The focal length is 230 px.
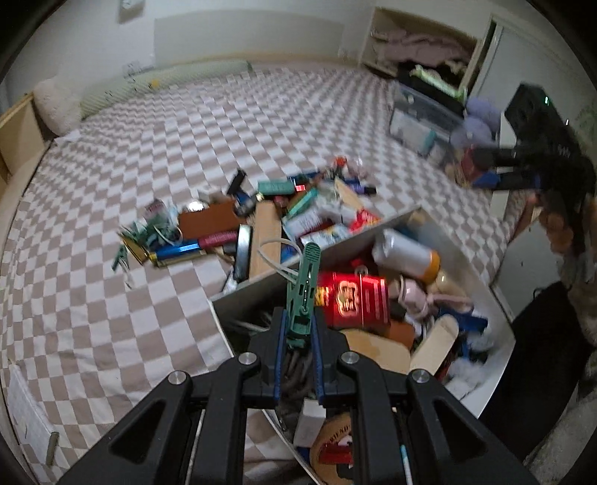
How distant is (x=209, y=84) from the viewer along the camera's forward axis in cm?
76.8

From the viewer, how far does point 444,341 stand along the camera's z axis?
0.212 metres

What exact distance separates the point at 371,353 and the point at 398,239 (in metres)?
0.137

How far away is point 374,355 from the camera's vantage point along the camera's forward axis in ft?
0.622

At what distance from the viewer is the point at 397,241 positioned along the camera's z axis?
0.828 ft

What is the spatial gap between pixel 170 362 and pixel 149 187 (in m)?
0.368

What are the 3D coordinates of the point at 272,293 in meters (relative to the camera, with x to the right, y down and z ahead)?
(-0.024, 0.037, 0.224)

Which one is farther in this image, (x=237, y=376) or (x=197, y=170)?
(x=197, y=170)

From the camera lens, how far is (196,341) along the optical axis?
25.5 cm

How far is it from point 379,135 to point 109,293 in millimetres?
823

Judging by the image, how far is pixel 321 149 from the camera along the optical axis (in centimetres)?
54.4

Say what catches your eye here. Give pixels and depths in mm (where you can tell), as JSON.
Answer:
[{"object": "green clothes peg", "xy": [303, 294], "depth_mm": 125}, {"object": "clear storage bin", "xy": [421, 115]}, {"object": "open cupboard", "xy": [421, 56]}, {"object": "white container", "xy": [485, 298], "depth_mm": 239}]

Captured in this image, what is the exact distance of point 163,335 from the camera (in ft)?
0.817

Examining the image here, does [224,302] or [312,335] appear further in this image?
[224,302]

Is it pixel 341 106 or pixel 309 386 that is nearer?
pixel 309 386

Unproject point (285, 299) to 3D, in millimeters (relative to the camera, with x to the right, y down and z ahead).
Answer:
(-12, 44, 233)

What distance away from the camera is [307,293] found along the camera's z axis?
0.126 metres

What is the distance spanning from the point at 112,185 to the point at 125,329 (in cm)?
36.6
